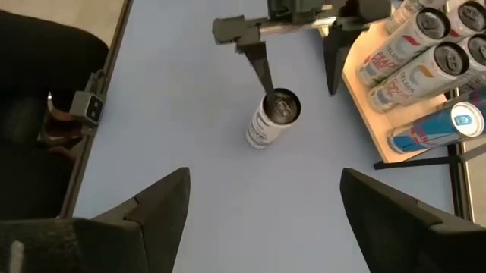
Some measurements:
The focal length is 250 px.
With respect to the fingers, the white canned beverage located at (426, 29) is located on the right.
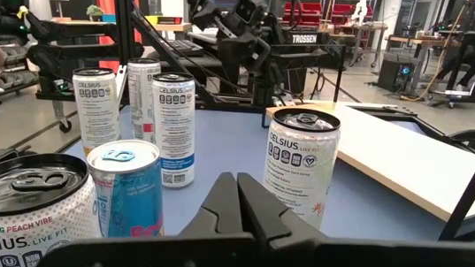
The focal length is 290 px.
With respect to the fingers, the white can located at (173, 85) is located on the left.
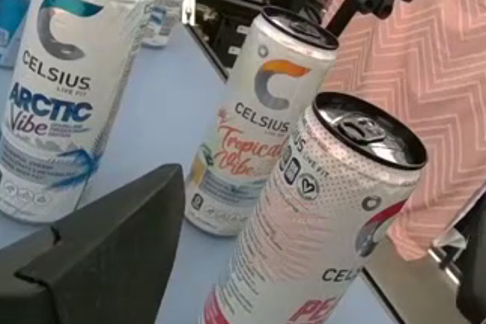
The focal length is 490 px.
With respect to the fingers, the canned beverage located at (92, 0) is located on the left.
